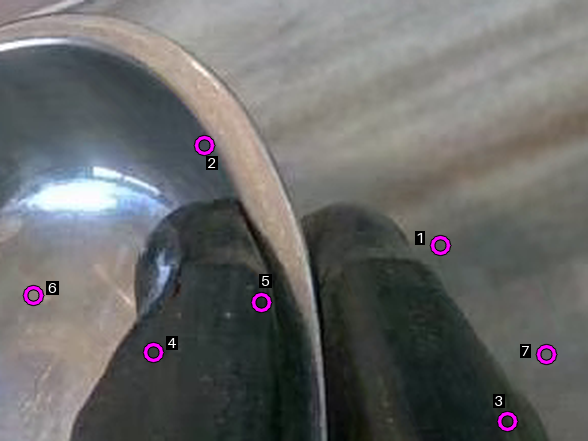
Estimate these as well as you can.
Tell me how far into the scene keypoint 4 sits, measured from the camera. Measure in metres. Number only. 0.066
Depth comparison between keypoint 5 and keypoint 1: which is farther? keypoint 1
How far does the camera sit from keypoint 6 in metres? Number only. 0.159
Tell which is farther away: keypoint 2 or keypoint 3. keypoint 2
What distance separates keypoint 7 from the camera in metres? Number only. 0.103
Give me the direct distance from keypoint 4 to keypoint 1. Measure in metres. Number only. 0.066
